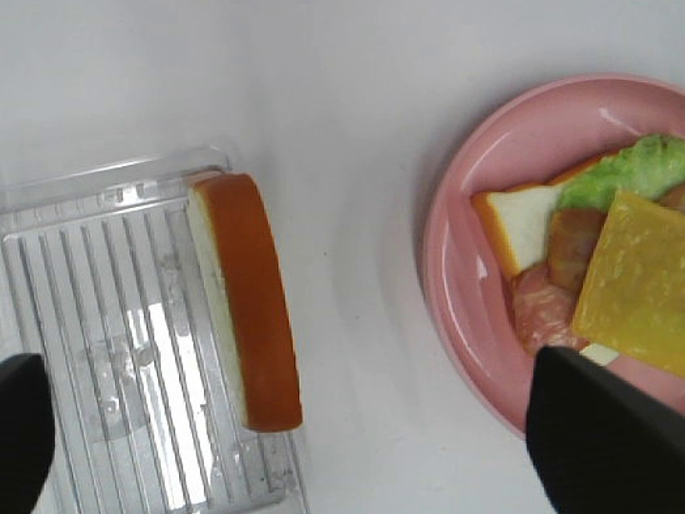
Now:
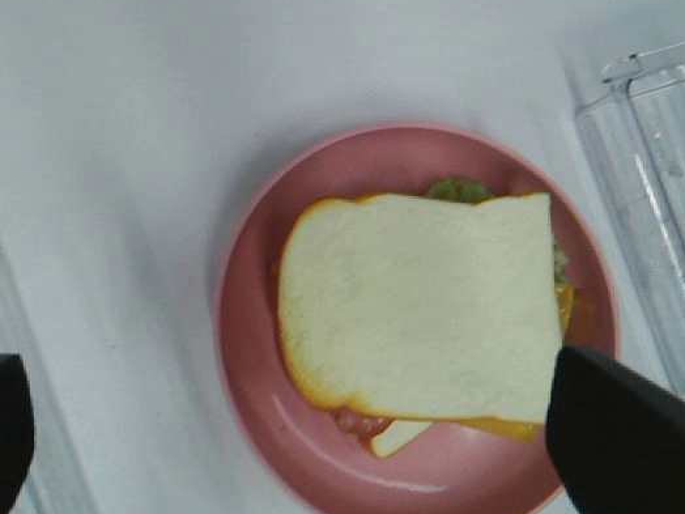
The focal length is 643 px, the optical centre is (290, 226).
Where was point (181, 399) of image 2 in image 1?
[379, 309]
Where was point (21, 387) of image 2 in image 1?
on the gripper
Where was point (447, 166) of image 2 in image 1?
[655, 124]
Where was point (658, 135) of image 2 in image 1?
out of view
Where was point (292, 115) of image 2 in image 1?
[505, 62]
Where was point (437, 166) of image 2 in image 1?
[644, 123]
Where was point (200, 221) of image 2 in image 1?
[411, 152]
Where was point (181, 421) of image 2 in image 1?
[377, 329]
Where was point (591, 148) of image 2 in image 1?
out of view
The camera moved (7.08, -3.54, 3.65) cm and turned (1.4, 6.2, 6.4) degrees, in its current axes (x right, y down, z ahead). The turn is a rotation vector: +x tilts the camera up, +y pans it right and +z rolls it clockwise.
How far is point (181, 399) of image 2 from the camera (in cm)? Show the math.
Same point in image 1: (379, 309)
Lens distortion: small
Corrected for the turn = (379, 309) rotated by (-1.4, -6.2, -6.4) degrees = (319, 318)
Parallax in x = 319 - 181 = 138 px
Pixels from centre = 319 - 290 = 29 px
Depth = (focal length * move right - pixels from centre * move ahead) / parallax = (643 * 7.08 - 29 * 3.65) / 138 = (4552.44 - 105.85) / 138 = 4446.59 / 138 = 32.2 cm
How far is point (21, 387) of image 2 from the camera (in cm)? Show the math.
Same point in image 1: it moves with the camera, so can't triangulate
Estimated depth: about 11.6 cm
